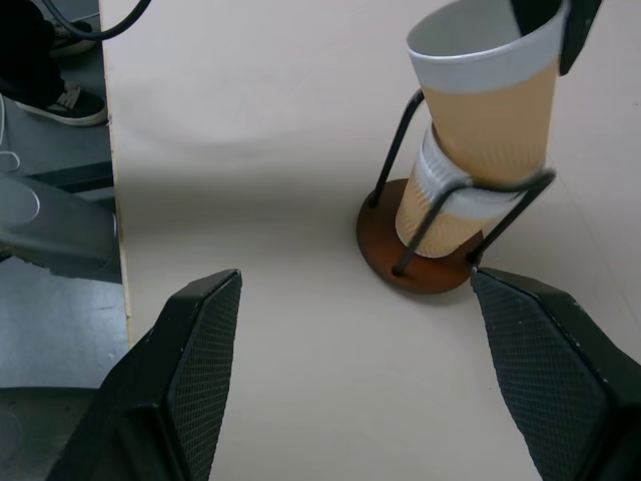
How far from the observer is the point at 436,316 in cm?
31.0

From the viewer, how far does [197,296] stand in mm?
79

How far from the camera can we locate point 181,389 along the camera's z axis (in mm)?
62

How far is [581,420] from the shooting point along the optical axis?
0.204 ft

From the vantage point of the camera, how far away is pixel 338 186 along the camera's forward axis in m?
0.342

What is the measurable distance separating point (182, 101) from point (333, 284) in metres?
0.213

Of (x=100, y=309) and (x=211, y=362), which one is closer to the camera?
(x=211, y=362)

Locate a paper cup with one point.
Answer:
[447,207]

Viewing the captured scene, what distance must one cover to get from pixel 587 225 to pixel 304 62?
30.8 centimetres

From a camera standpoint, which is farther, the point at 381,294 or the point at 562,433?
the point at 381,294

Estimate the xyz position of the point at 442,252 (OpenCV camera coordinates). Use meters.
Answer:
(0.097, 0.010, 0.299)

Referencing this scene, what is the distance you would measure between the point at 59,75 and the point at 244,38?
0.995 meters

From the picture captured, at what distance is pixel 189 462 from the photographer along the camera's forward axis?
0.064 meters

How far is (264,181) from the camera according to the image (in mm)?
335

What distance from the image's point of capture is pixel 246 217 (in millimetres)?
322

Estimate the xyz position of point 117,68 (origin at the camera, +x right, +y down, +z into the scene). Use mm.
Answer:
(-181, -157, 360)

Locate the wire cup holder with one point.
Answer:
(387,235)

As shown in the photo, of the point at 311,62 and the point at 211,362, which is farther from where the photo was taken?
the point at 311,62

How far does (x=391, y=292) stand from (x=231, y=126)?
0.200m
